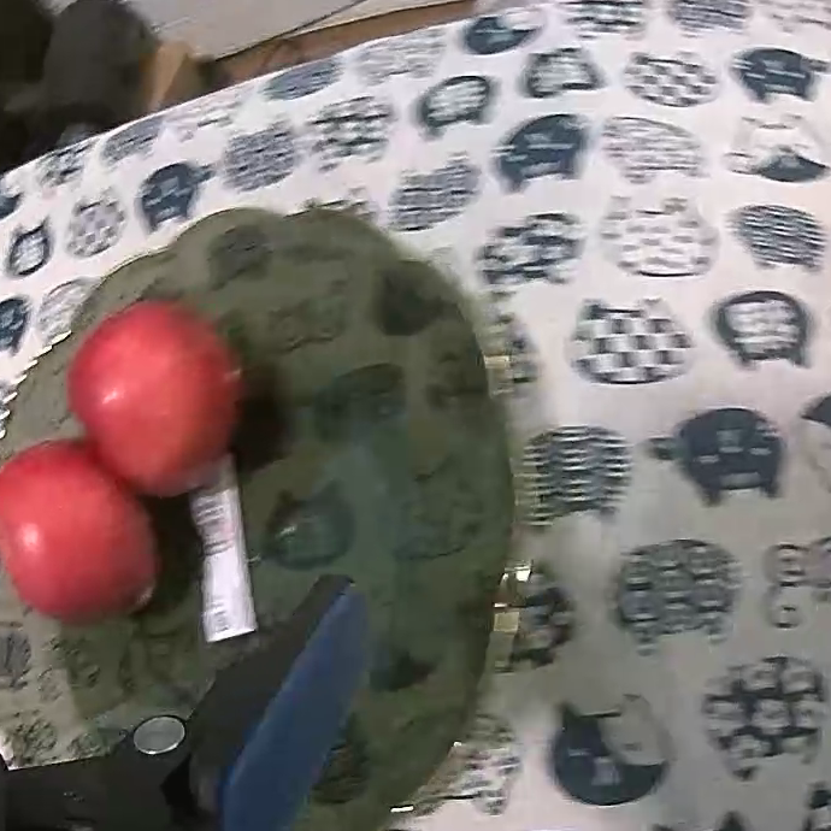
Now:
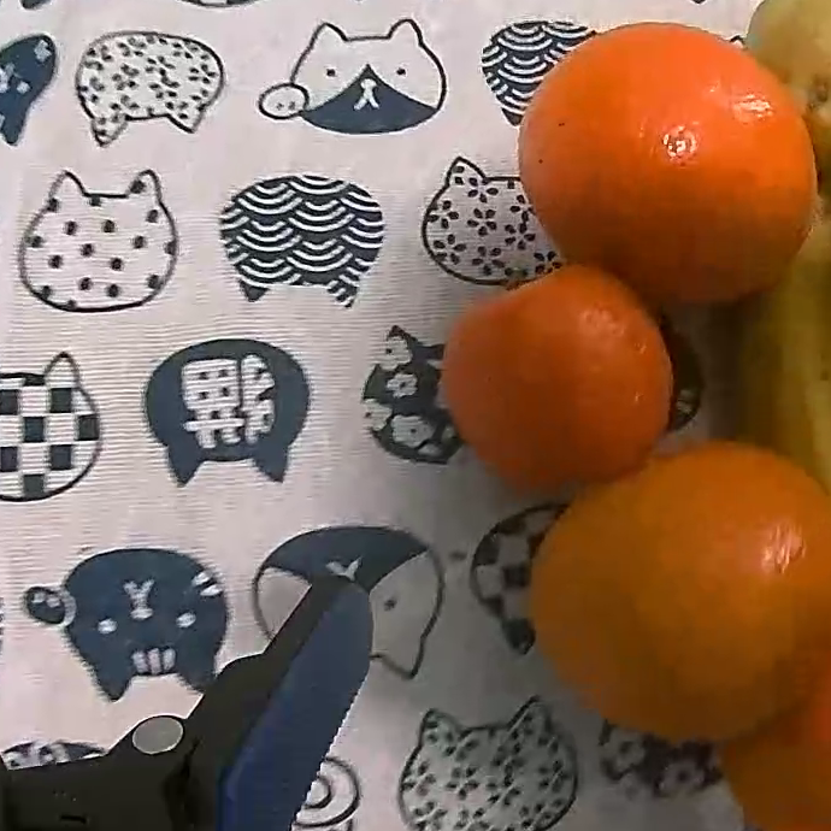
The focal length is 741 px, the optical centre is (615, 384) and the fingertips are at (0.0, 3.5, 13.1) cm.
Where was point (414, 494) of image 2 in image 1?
out of view
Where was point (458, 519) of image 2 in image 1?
out of view
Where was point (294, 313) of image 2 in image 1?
[789, 278]
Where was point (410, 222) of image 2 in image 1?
out of view
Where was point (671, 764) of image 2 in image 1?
out of view
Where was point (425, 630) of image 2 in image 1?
out of view
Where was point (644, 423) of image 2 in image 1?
out of view
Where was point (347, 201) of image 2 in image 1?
[798, 219]
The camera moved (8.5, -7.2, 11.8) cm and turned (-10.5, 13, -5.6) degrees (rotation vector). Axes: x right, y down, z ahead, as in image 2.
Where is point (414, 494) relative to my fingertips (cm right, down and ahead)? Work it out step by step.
Match in image 1: out of view, so can't triangulate
Depth by eye ~ 16.1 cm
Right of the camera ~ -4.5 cm
Down from the camera ~ 2.5 cm
Offset = (right, down, depth) - fingertips = (-4.5, 2.5, 16.1) - (0.0, 3.5, 13.1) = (-4.5, -1.0, 3.0) cm
Between the fingers? no
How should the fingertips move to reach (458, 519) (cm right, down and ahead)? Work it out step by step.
Match in image 1: out of view, so can't triangulate
Depth by eye ~ 16.3 cm
Right of the camera = (x - centre x) * depth / focal length = (458 - 615) * 16.3 / 741 = -3.5 cm
Down from the camera = (y - centre y) * depth / focal length = (519 - 384) * 16.3 / 741 = 3.0 cm
Offset = (right, down, depth) - fingertips = (-3.5, 3.0, 16.3) - (0.0, 3.5, 13.1) = (-3.5, -0.5, 3.2) cm
Between the fingers? no
